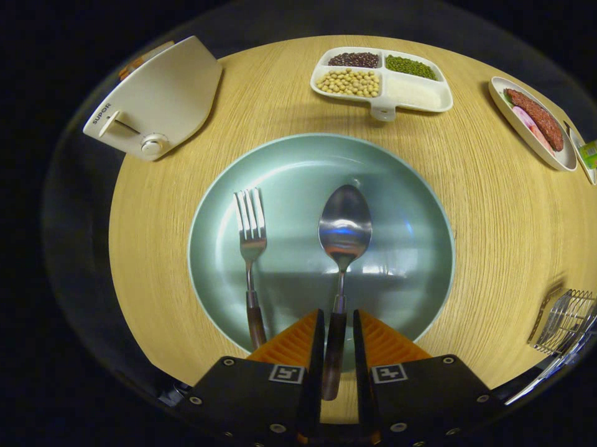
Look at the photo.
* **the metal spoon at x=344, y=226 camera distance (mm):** 143
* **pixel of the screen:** Screen not visible
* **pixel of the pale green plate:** x=408, y=205
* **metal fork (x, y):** x=251, y=230
